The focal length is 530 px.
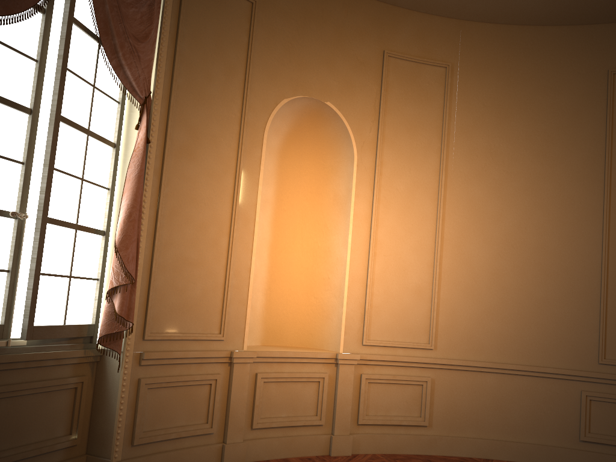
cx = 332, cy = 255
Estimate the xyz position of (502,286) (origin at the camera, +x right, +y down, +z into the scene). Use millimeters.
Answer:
(1632, 299, 5141)

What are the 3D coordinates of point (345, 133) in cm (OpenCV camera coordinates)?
(12, -114, 500)

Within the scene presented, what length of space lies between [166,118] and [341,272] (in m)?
2.03

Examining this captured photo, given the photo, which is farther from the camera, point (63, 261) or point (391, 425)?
point (391, 425)

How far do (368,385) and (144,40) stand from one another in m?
3.35

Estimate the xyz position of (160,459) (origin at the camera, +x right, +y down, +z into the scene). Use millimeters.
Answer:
(-1212, 1442, 3766)

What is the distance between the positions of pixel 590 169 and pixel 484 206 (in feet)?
3.45

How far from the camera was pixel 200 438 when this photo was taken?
4046mm

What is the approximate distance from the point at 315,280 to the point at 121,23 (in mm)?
2668

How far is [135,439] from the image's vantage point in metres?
3.61

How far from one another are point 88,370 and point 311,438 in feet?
6.40

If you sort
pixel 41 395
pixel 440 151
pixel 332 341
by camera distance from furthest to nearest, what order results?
1. pixel 440 151
2. pixel 332 341
3. pixel 41 395

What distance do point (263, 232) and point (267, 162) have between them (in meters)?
0.65

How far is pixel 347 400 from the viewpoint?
4751 mm

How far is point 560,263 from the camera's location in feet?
16.7

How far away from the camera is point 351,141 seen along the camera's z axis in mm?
4966

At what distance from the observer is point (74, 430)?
351cm

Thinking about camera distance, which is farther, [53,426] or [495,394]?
[495,394]

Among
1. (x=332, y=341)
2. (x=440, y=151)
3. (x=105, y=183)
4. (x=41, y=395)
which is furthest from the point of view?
(x=440, y=151)

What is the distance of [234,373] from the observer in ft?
13.8

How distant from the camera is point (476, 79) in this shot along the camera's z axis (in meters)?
5.33

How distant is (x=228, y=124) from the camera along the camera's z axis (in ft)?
14.0

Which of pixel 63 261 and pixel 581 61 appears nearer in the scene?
pixel 63 261
